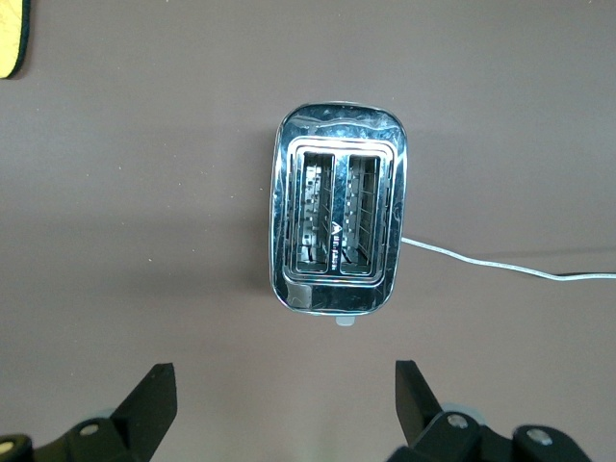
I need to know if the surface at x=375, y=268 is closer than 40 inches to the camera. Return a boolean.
true
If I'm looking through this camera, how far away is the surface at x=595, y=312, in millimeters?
653 millimeters
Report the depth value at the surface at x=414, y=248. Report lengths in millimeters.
625 millimeters
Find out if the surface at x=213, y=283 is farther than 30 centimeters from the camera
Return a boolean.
true
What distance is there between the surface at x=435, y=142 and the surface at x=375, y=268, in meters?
0.267 meters
